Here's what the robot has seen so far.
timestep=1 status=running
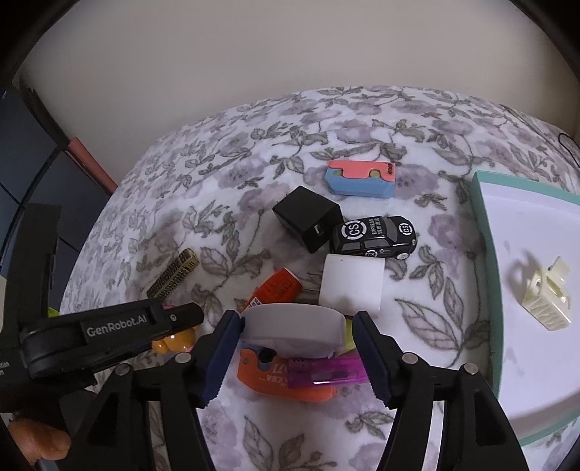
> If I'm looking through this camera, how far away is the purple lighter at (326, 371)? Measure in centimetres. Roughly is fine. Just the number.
12
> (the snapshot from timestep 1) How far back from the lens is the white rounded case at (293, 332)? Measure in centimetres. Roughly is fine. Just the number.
10
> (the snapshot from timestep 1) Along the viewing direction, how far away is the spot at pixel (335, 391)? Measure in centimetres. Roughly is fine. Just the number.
14
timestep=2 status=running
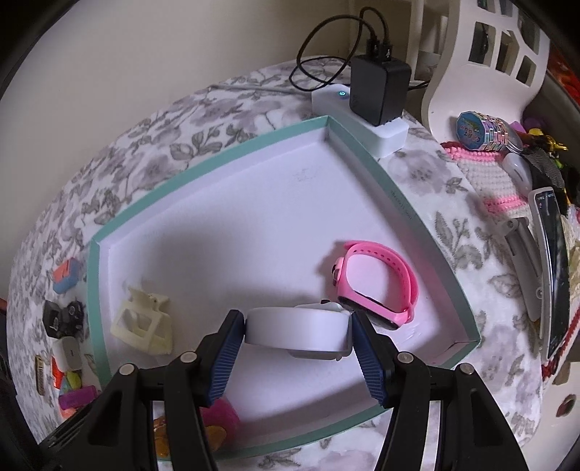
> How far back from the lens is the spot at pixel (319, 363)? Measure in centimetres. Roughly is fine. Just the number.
14
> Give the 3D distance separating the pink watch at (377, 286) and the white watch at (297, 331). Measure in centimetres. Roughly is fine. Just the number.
8
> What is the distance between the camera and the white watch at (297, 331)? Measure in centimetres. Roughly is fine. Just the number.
10
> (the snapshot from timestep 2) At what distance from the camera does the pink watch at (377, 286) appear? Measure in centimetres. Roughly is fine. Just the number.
15
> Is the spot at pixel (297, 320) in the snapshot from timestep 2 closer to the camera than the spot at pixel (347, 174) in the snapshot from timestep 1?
yes
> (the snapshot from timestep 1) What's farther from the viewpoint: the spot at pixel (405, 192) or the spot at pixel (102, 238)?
spot at pixel (102, 238)
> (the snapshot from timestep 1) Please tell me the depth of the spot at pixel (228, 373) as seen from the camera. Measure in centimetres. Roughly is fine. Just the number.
17
